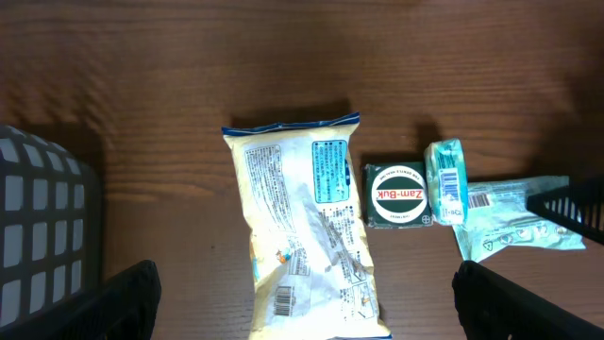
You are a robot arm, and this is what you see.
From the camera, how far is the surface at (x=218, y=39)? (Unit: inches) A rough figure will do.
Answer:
Roughly 13 in.
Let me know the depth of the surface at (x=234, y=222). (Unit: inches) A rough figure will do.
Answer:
Estimated at 13 in.
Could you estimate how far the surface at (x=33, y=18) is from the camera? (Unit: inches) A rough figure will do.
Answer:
The depth is 14 in.
